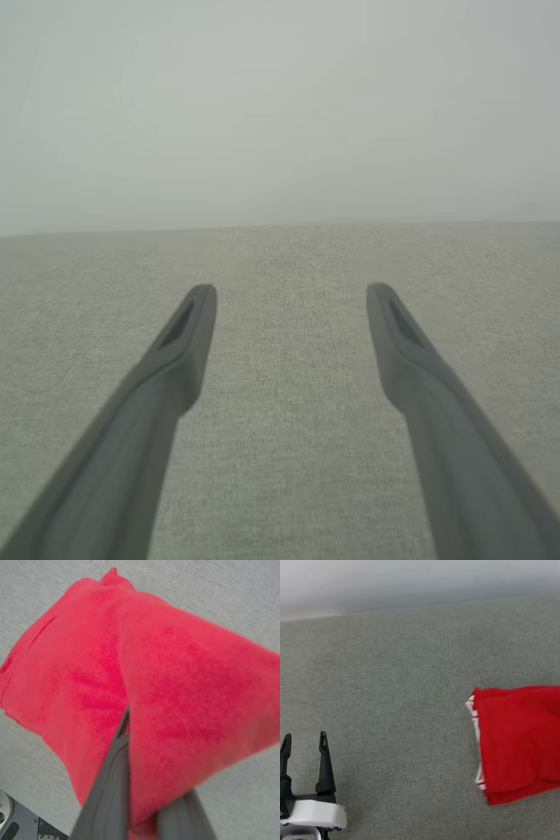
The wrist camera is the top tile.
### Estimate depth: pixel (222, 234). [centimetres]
Maybe 40.1 cm.

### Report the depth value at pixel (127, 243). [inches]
15.4 in or so.

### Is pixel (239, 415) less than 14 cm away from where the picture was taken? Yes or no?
no

